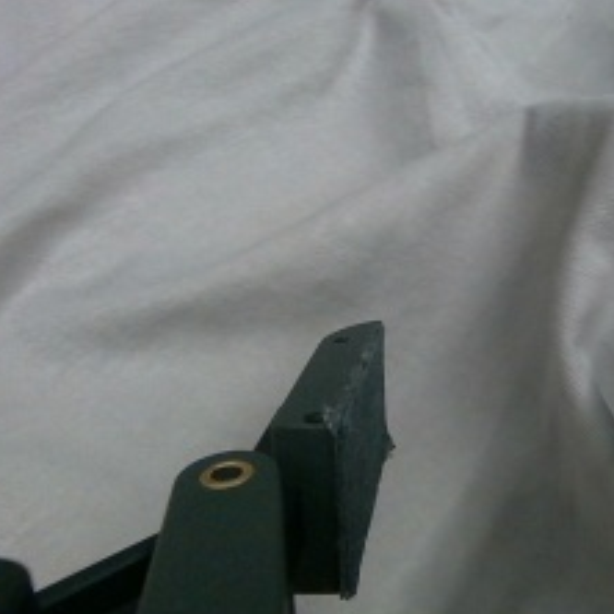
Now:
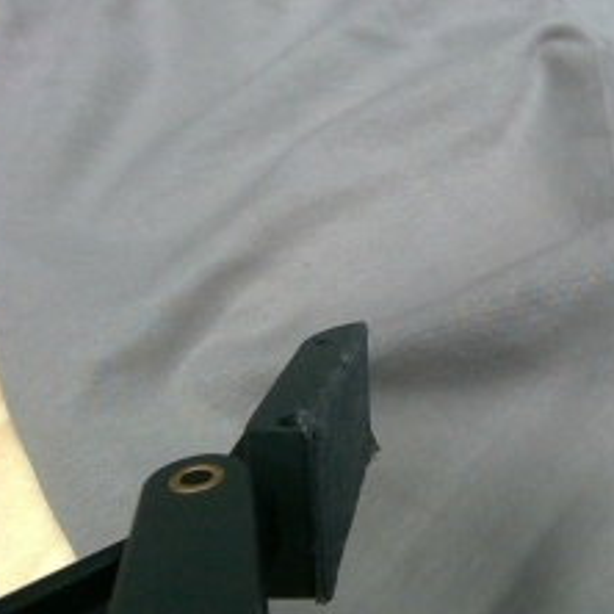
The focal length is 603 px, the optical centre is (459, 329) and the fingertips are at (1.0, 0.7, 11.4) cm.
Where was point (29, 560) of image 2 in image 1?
out of view
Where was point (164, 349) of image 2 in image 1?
out of view
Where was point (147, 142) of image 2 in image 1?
out of view
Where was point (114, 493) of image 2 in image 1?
out of view
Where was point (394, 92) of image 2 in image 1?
[221, 44]
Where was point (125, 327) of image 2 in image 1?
out of view
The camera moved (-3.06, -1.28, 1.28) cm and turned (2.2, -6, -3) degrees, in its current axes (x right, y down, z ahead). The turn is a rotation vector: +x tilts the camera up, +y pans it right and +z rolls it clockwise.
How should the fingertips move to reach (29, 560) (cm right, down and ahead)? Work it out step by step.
In image 1: out of view, so can't triangulate
Estimated depth ~ 12.6 cm
Right of the camera = (x - centre x) * depth / focal length = (29 - 459) * 12.6 / 603 = -9.0 cm
Down from the camera = (y - centre y) * depth / focal length = (560 - 329) * 12.6 / 603 = 4.8 cm
Offset = (right, down, depth) - fingertips = (-9.0, 4.8, 12.6) - (1.0, 0.7, 11.4) = (-10.0, 4.1, 1.2) cm
If I closed now, would that point be between the fingertips? no
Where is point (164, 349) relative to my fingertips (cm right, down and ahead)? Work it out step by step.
In image 1: out of view, so can't triangulate
Estimated depth ~ 15.1 cm
Right of the camera = (x - centre x) * depth / focal length = (164 - 459) * 15.1 / 603 = -7.4 cm
Down from the camera = (y - centre y) * depth / focal length = (349 - 329) * 15.1 / 603 = 0.5 cm
Offset = (right, down, depth) - fingertips = (-7.4, 0.5, 15.1) - (1.0, 0.7, 11.4) = (-8.4, -0.2, 3.7) cm
If I closed now, would that point be between the fingertips? no
